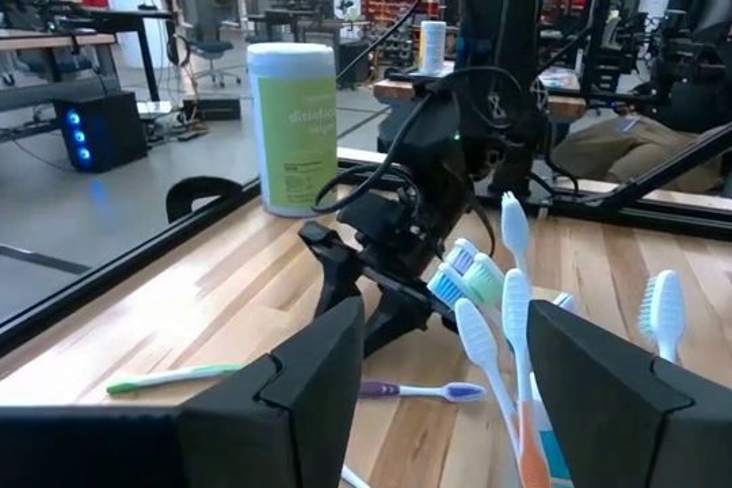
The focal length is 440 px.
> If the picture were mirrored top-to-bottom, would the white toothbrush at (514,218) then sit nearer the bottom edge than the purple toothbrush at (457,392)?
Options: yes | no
yes
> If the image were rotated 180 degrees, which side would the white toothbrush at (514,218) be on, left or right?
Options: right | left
left
